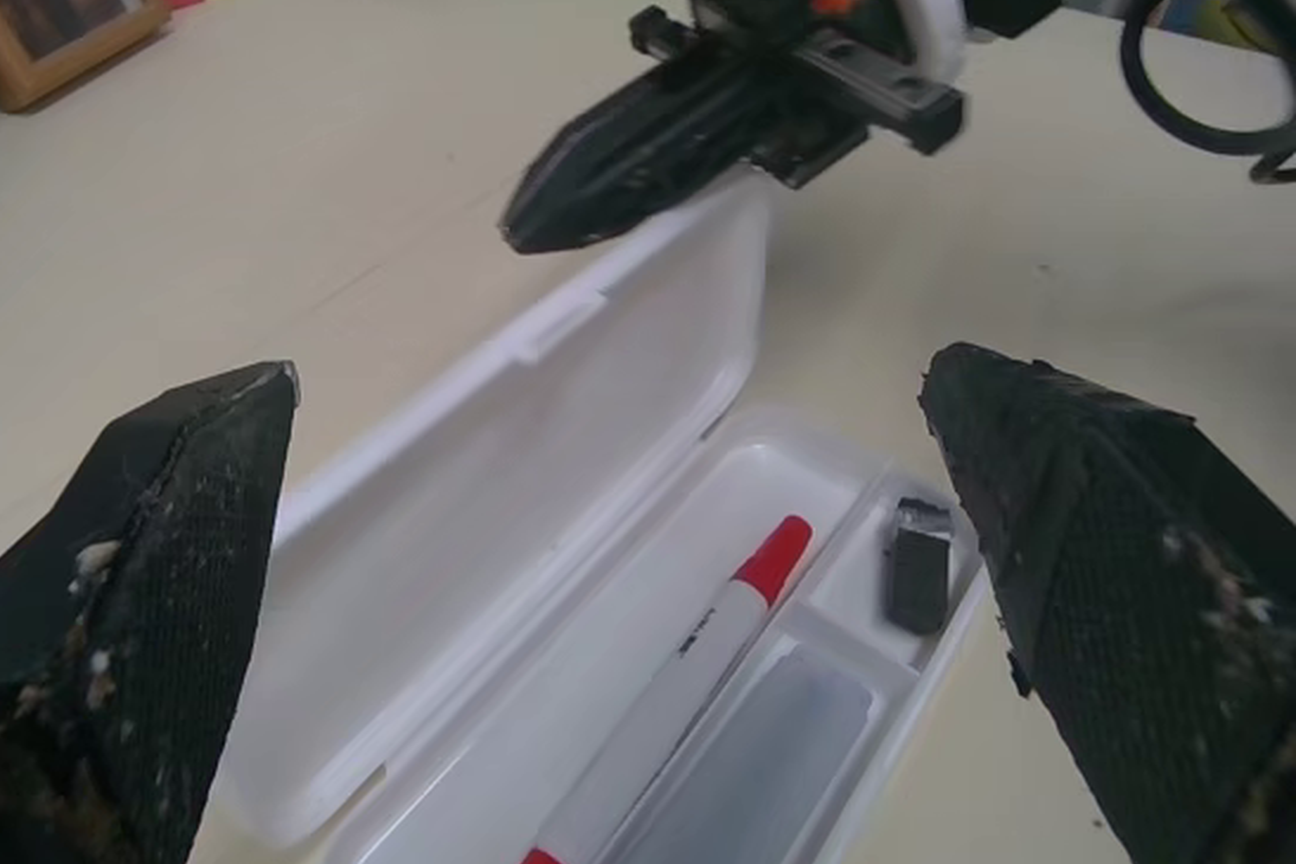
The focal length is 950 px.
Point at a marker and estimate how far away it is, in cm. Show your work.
Pixel: (640, 746)
Opposite edges: (647, 684), (695, 718)
Size in pixels = √((695 − 647)² + (718 − 684)²) = 59 px
True size ≈ 1.5 cm
Distance = focal length × true size / size in pixels = 950 × 1.5 / 59 = 24.2 cm
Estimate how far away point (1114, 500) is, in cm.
7.1
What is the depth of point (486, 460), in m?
0.236
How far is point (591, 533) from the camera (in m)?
0.284
